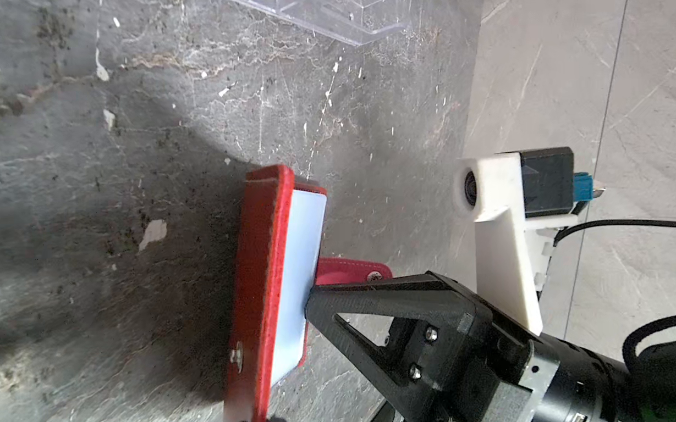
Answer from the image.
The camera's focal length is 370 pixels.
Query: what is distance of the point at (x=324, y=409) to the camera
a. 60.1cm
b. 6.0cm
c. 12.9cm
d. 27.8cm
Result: d. 27.8cm
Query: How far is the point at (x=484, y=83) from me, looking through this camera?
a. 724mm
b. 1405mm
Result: a. 724mm
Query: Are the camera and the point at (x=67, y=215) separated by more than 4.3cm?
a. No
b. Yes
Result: b. Yes
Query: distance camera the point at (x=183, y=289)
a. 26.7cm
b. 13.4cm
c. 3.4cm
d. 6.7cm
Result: b. 13.4cm
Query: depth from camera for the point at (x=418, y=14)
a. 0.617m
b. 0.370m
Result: b. 0.370m
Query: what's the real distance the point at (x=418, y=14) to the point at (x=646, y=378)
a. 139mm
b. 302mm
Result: b. 302mm
